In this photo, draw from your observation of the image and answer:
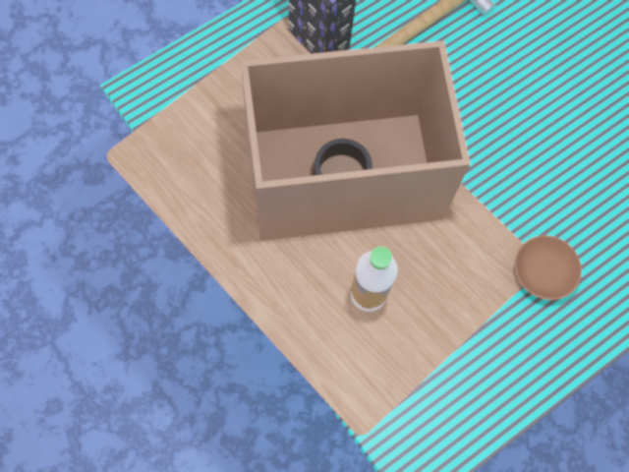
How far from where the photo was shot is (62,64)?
2380 mm

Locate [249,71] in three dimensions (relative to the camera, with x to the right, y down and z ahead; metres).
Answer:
(-0.095, -0.240, 1.288)

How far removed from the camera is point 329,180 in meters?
1.219

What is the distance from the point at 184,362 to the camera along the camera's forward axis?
6.967 feet

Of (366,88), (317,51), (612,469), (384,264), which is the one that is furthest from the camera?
(612,469)

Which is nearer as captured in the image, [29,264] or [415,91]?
[415,91]

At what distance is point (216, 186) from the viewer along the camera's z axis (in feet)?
4.748

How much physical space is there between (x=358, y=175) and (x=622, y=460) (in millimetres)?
1247

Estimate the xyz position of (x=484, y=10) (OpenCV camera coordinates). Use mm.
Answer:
(298, -397, 1556)

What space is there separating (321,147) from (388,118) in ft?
0.483

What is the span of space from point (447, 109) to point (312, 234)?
299 millimetres

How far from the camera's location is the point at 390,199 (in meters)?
1.320

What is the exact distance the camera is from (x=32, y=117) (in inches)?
91.53

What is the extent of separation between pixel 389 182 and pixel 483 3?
0.485m

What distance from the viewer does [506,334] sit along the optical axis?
54.49 inches

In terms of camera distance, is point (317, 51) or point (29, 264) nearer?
point (317, 51)

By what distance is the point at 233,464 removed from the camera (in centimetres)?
204.8
